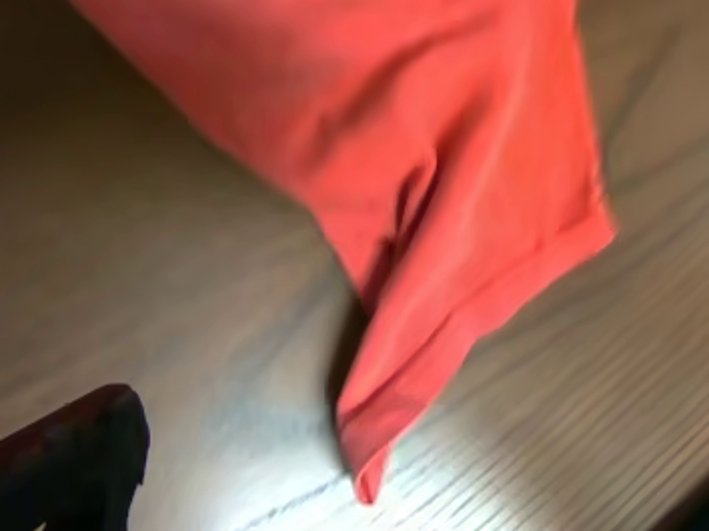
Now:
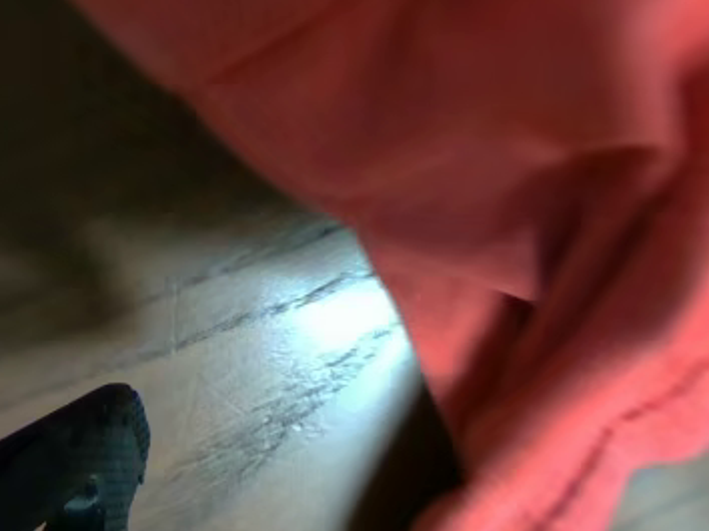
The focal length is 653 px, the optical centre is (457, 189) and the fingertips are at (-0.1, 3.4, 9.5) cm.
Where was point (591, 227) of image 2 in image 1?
[408, 205]
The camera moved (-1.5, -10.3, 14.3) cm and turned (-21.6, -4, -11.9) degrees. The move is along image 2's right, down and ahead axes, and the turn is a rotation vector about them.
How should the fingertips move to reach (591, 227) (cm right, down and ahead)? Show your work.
Match in image 1: (408, 205)
Lens distortion: small
With the camera's turn undone = (408, 205) rotated by (21.6, 4, 11.9) degrees = (477, -56)
Disparity in y = -56 - 227 = -283 px
Pixels from centre = -56 - 189 = -245 px
Depth = (focal length * move down - pixels from centre * move ahead) / disparity = (653 * (-10.3) - (-245) * 14.3) / (-283) = (-6725.9 - (-3503.5)) / (-283) = -3222.4 / (-283) = 11.4 cm
Right of the camera = (x - centre x) * depth / focal length = (591 - 457) * 11.4 / 653 = 2.3 cm
Down from the camera = (y - centre y) * depth / focal length = (227 - 189) * 11.4 / 653 = 0.7 cm
From the fingertips = (right, down, depth) - fingertips = (2.3, 0.7, 11.4) - (-0.1, 3.4, 9.5) = (2.4, -2.7, 1.9) cm
Between the fingers? no
